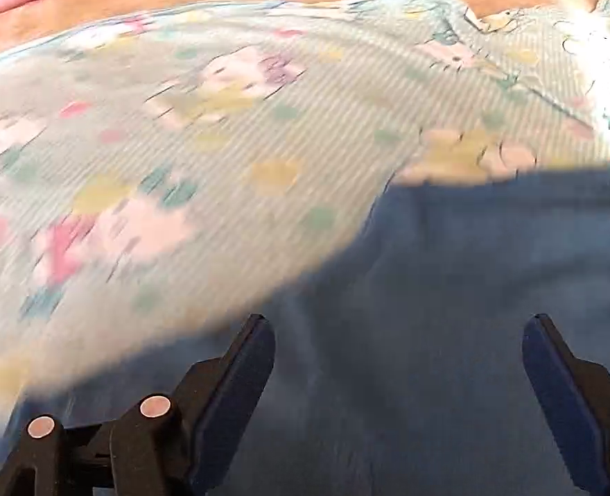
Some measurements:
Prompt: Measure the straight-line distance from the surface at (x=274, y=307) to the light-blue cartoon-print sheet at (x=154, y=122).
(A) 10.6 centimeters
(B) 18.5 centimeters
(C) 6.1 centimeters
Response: B

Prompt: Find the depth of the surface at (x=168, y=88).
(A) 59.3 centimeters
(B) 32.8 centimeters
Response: B

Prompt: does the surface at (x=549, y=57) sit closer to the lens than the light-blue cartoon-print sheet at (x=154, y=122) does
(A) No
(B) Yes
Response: A

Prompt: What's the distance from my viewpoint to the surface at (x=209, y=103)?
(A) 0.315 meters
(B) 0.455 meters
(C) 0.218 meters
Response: A

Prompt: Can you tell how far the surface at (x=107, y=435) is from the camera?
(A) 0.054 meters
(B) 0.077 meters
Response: B

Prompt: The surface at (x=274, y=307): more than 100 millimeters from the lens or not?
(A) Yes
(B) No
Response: A

